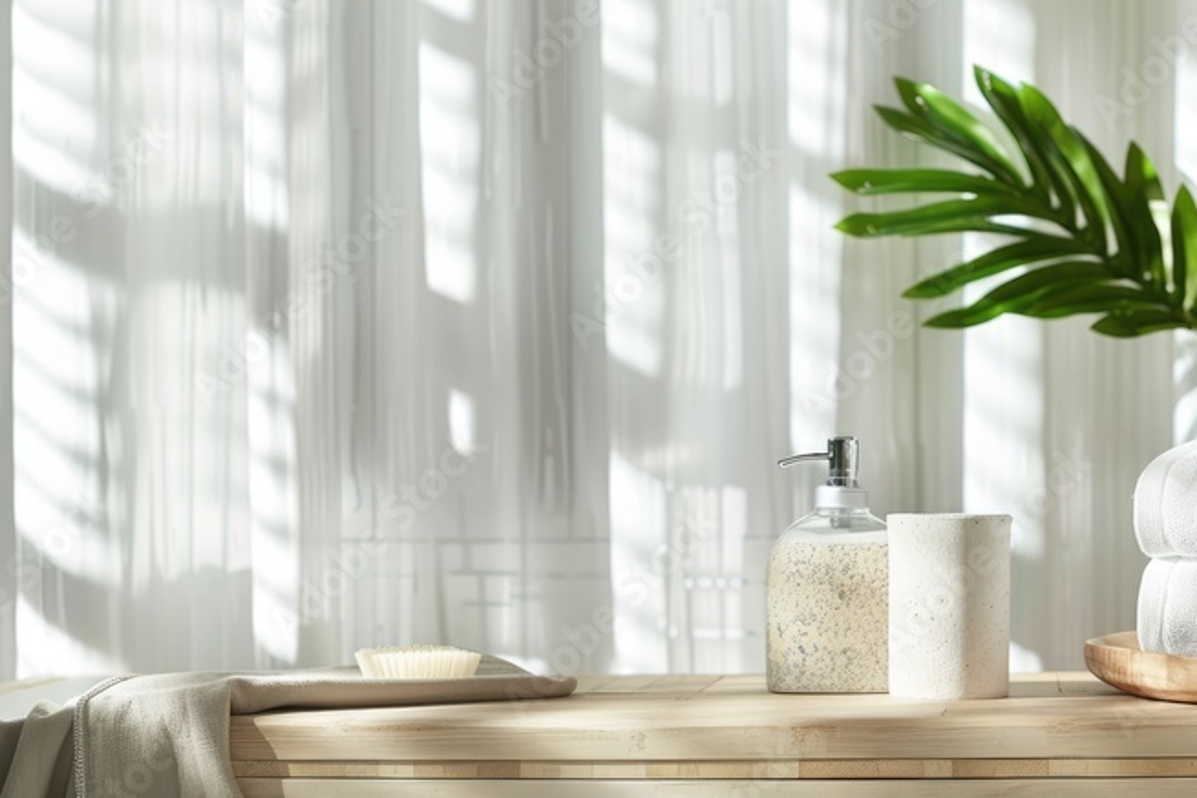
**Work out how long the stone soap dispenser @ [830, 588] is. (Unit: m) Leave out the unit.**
0.18

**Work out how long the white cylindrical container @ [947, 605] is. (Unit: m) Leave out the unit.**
0.13

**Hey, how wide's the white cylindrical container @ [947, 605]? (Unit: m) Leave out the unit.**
0.08

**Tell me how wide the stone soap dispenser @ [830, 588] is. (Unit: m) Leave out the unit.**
0.08

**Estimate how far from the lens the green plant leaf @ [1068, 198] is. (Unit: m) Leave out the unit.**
1.89

